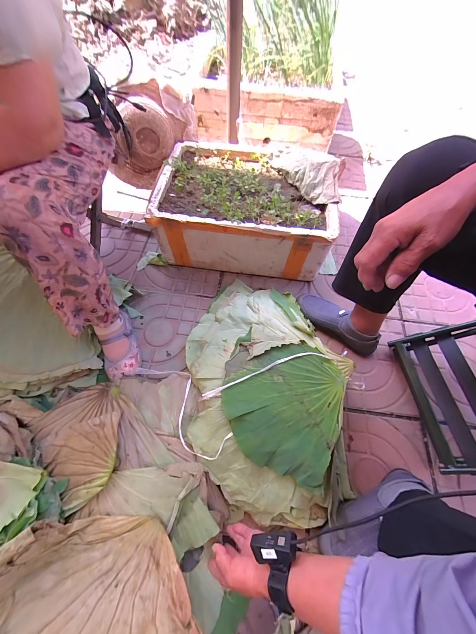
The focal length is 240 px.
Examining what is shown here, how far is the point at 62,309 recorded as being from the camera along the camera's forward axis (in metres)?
0.515

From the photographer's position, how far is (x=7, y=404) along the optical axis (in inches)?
23.80

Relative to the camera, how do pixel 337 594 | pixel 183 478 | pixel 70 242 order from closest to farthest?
1. pixel 337 594
2. pixel 70 242
3. pixel 183 478

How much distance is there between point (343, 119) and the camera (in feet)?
4.142

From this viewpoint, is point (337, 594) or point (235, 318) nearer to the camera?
point (337, 594)

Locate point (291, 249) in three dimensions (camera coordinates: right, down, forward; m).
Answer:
(0.160, -0.203, 0.730)

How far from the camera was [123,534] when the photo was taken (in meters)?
0.454

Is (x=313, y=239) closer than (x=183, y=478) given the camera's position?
No

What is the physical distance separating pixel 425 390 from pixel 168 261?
928 millimetres

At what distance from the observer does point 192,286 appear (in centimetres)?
85.9

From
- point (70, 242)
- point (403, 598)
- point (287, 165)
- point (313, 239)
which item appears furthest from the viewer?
point (287, 165)

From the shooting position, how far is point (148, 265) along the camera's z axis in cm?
89.2

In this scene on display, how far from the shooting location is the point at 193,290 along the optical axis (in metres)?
0.852

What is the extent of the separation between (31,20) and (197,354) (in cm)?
70.6

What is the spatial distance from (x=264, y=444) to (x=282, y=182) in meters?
0.794

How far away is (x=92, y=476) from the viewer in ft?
1.622

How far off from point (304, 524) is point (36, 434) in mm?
661

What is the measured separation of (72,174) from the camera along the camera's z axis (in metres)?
0.476

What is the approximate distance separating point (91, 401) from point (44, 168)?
0.498 m

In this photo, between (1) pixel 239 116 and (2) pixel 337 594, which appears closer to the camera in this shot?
(2) pixel 337 594

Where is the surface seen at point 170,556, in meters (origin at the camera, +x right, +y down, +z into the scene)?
(-0.117, 0.419, 0.423)

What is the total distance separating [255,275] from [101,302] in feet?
1.671

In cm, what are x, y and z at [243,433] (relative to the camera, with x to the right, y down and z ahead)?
(1.3, 24.4, 50.9)
